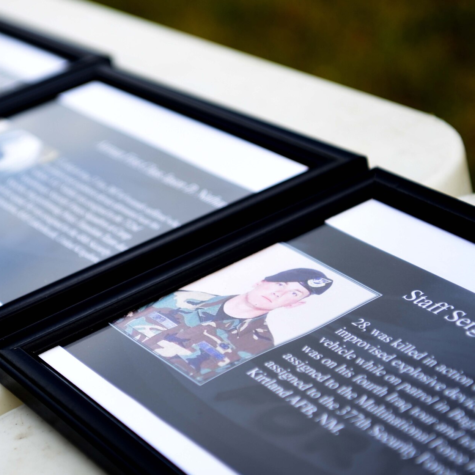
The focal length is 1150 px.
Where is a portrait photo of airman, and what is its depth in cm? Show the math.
Pixel: (243, 311)
Opposite edges: (136, 343), (354, 279)
Apparent size = √((354 - 136)² + (343 - 279)²) = 227 px
Physical size ≈ 12.1 cm
Depth = focal length × physical size / apparent size = 1150 × 12.1 / 227 = 61.3 cm
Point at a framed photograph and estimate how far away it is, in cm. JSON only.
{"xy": [71, 192], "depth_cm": 73.0}
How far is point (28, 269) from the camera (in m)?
0.676
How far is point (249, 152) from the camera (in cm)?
73.5
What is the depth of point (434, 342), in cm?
58.1
